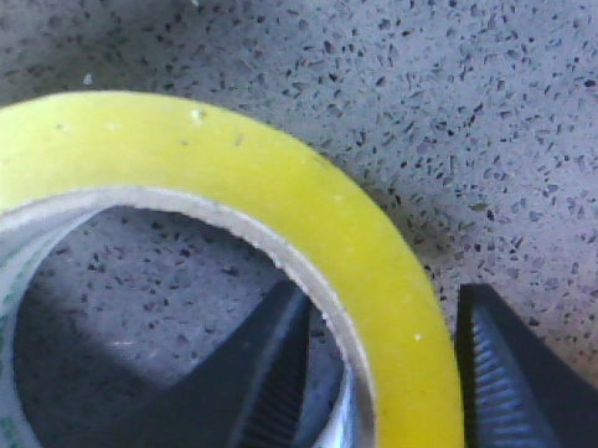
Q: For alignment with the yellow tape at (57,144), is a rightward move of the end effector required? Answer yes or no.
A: no
